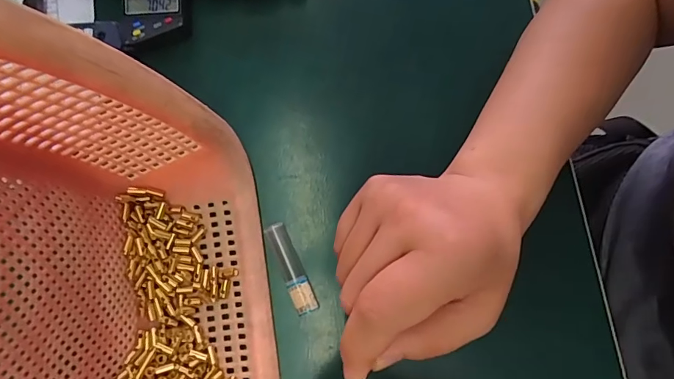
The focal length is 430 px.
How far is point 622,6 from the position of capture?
0.24 m

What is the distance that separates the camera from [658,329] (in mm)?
289

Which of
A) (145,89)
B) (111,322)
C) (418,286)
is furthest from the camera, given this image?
(111,322)

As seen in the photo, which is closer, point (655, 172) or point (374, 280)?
point (374, 280)

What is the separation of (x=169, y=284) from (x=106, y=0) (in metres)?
0.19

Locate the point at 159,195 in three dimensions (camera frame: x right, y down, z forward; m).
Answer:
(-0.105, 0.004, 0.256)

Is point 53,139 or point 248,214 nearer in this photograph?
point 53,139

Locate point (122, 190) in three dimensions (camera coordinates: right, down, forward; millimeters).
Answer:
(-123, 1, 250)

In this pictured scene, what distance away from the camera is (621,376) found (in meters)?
0.29

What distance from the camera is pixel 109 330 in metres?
0.23

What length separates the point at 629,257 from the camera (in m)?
0.32

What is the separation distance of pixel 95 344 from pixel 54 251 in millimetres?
55

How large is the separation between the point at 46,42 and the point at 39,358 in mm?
139

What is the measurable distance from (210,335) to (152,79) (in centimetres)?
14.8

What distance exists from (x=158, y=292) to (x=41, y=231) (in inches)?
2.94

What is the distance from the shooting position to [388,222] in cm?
17.7

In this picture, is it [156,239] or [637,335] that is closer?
[156,239]

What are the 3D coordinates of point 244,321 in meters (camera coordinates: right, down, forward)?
(-0.053, 0.076, 0.250)

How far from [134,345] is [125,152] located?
10.7cm

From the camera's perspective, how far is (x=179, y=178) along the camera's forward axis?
0.26 metres

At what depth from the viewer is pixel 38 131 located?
19.0cm

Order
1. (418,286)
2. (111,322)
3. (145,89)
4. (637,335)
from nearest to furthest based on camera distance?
(418,286)
(145,89)
(111,322)
(637,335)

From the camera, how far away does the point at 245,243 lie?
10.07 inches
